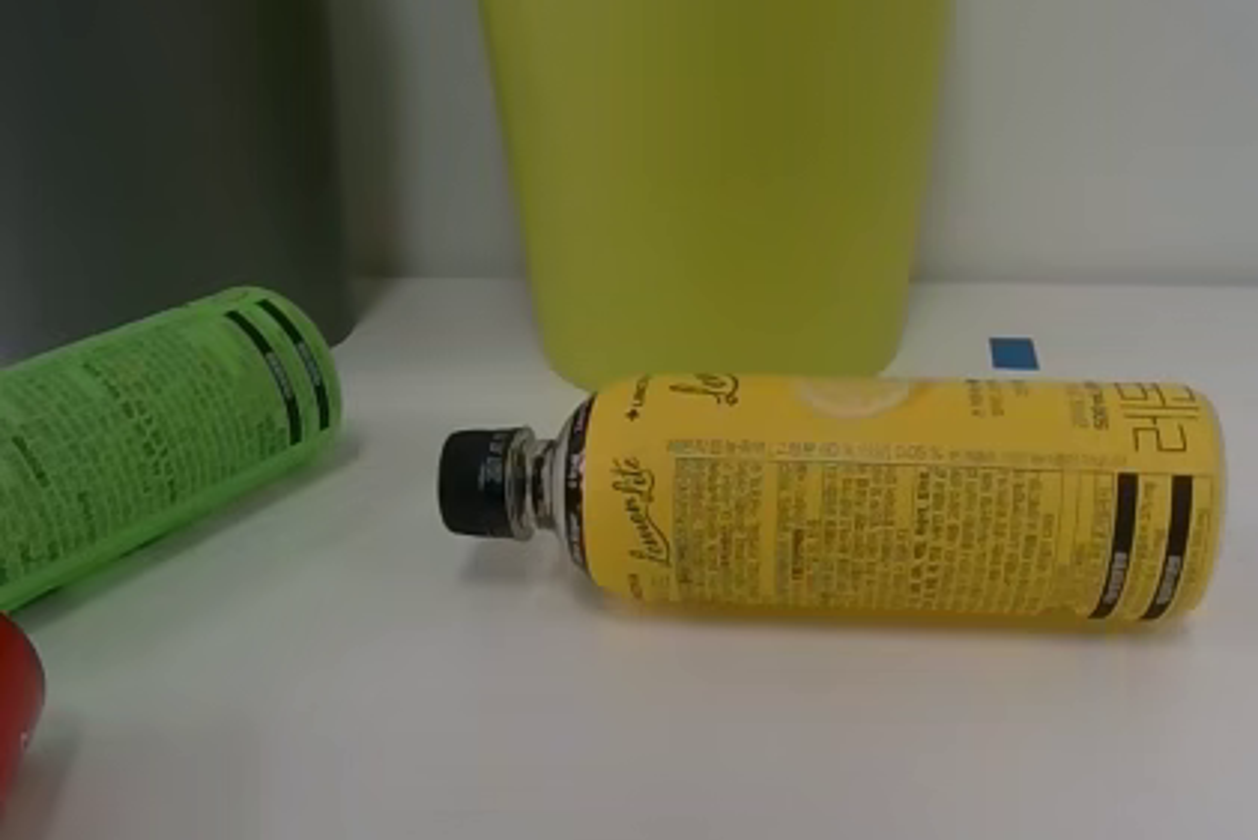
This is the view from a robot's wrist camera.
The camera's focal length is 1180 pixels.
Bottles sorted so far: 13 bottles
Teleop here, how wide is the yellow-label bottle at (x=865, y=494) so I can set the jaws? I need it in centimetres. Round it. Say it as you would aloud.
Seven centimetres
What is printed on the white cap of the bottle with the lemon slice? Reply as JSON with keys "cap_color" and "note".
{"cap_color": "black", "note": "The cap is black, not white, and its print is too blurry to read."}
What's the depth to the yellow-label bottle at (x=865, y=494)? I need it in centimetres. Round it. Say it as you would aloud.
Thirty centimetres
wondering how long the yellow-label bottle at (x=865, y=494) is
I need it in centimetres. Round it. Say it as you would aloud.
Twenty centimetres
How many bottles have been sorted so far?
13 bottles
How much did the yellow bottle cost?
I can't tell its price from the photo.
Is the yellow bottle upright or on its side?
On its side
